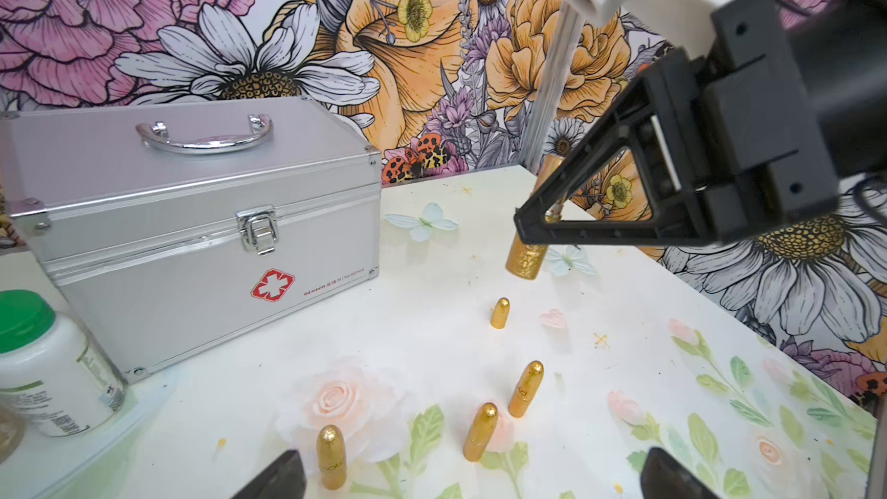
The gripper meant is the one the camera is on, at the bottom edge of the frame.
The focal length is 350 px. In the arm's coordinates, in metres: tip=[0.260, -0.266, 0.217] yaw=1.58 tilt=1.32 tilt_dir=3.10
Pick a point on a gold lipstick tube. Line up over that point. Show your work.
Gold lipstick tube: pixel (523, 258)
Where the gripper would land: below the picture
Offset right in the picture ~ 0.026 m
Offset up in the picture ~ 0.102 m
Picture right, in the arm's axes = (cos(yaw), sin(yaw)) = (cos(1.58), sin(1.58)) = (-0.009, 1.000)
Picture up, in the arm's axes = (-sin(yaw), cos(yaw)) = (-1.000, -0.009)
Move = offset right * picture right + offset up * picture up = 0.026 * (-0.009, 1.000) + 0.102 * (-1.000, -0.009) = (-0.102, 0.025) m
Goal = tip + move = (0.260, -0.266) + (-0.102, 0.025) = (0.158, -0.241) m
Length of the move = sqrt((-0.102)**2 + 0.025**2) = 0.105 m
Already lined up (within 0.02 m)? 0.105 >= 0.02, so no
